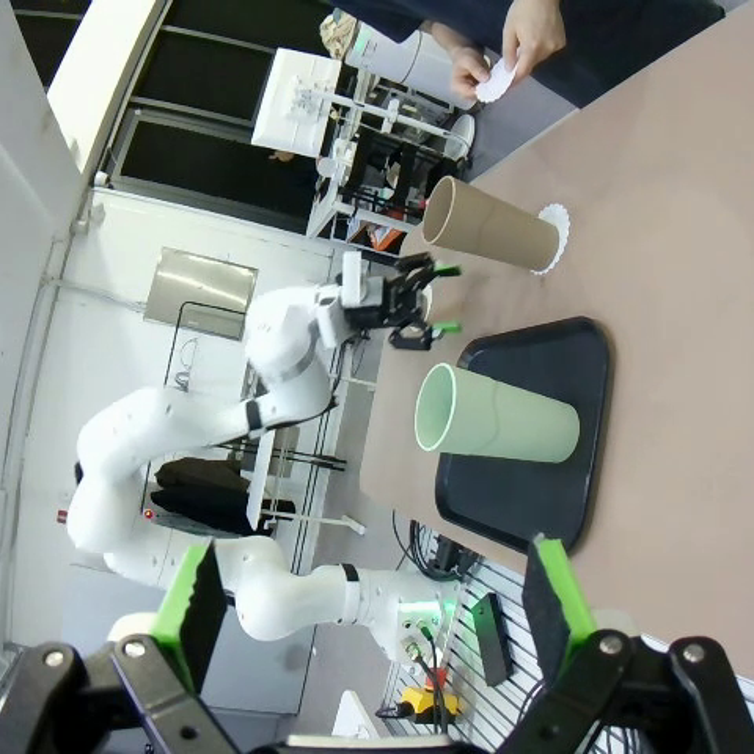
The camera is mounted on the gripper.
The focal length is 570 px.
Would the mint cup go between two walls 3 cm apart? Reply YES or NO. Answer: NO.
